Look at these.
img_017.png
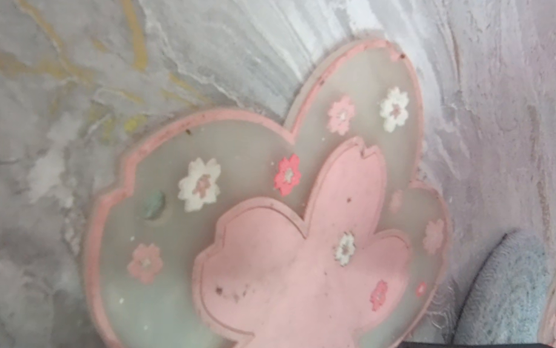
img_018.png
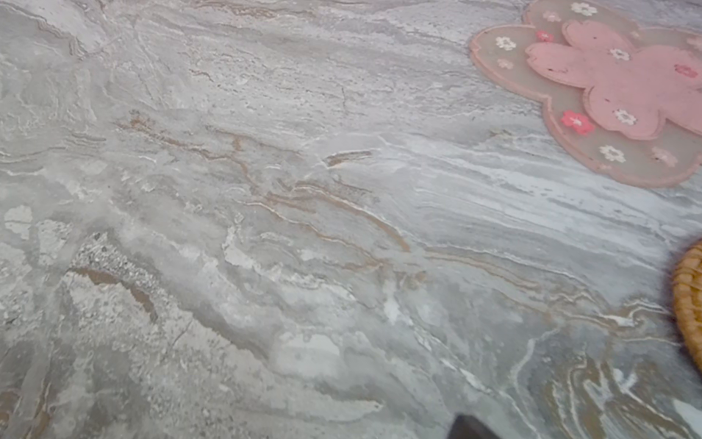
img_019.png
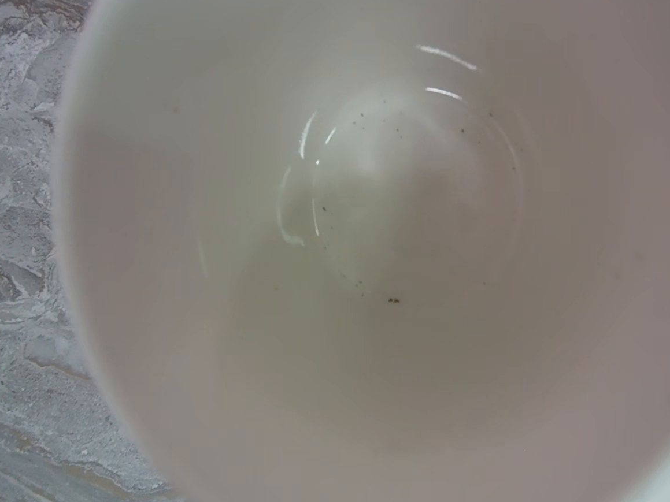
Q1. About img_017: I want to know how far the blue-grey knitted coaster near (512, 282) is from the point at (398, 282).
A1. About 0.108 m

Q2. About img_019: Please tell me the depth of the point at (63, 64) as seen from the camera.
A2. About 0.276 m

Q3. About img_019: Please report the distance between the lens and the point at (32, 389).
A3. About 0.281 m

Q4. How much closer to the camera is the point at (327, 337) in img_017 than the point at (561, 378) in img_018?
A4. 0.054 m

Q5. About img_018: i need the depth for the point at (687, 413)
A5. About 0.204 m

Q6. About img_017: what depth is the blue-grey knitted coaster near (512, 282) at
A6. About 0.243 m

